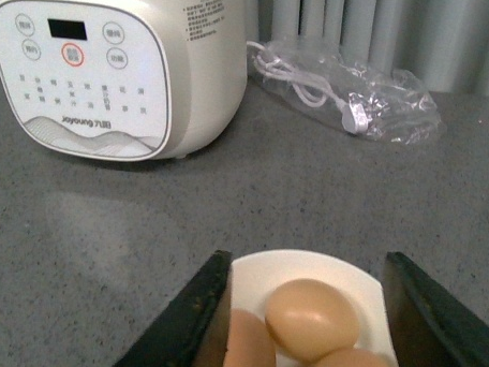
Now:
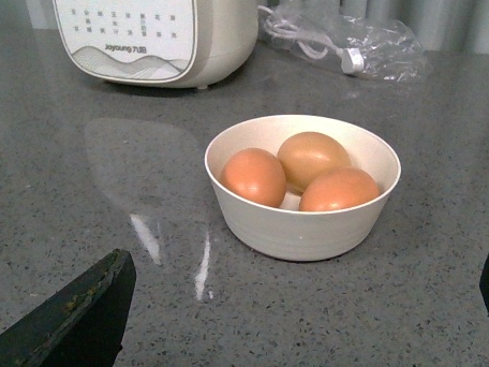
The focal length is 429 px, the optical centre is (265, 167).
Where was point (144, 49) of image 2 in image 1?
[108, 124]
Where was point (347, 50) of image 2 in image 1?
[349, 106]
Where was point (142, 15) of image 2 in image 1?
[104, 87]
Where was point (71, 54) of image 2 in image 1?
[22, 123]
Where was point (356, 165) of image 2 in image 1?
[367, 333]
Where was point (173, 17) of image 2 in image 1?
[141, 91]
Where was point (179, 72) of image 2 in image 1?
[151, 150]
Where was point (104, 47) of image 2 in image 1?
[61, 119]
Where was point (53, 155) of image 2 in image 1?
out of view
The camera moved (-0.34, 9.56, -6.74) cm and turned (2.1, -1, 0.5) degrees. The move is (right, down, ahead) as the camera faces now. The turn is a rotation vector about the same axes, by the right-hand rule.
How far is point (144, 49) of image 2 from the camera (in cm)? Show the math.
Same point in image 1: (108, 124)
Lens distortion: small
Corrected for the turn = (108, 124) rotated by (-2.1, 1, -0.5) degrees = (117, 141)
Parallax in y = 141 − 49 = 92 px
Pixels from centre = 141 − 167 = -26 px
Depth = (focal length × move down − pixels from centre × move ahead) ÷ parallax = (429 × 9.56 − (-26) × (-6.74)) ÷ 92 = (4101.24 − 175.24) ÷ 92 = 3926 ÷ 92 = 42.7 cm
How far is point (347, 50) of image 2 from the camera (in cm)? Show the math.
Same point in image 1: (349, 106)
Lens distortion: small
Corrected for the turn = (349, 106) rotated by (-2.1, 1, -0.5) degrees = (356, 121)
Parallax in y = 121 − 50 = 71 px
Pixels from centre = 121 − 167 = -46 px
Depth = (focal length × move down − pixels from centre × move ahead) ÷ parallax = (429 × 9.56 − (-46) × (-6.74)) ÷ 71 = (4101.24 − 310.04) ÷ 71 = 3791.2 ÷ 71 = 53.4 cm
